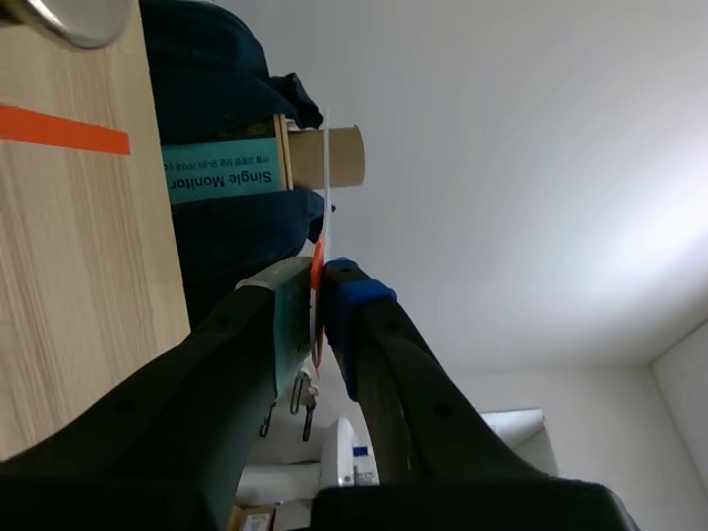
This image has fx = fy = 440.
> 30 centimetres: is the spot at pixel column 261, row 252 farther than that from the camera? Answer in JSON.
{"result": true}
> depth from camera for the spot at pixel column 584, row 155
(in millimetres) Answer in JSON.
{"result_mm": 1115}
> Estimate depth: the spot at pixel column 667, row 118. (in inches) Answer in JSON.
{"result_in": 40.5}
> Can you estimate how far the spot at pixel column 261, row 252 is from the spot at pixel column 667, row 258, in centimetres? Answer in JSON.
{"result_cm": 154.5}
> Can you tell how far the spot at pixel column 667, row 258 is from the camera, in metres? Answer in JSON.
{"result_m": 1.500}
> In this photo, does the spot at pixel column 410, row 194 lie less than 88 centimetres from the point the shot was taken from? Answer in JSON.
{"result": false}
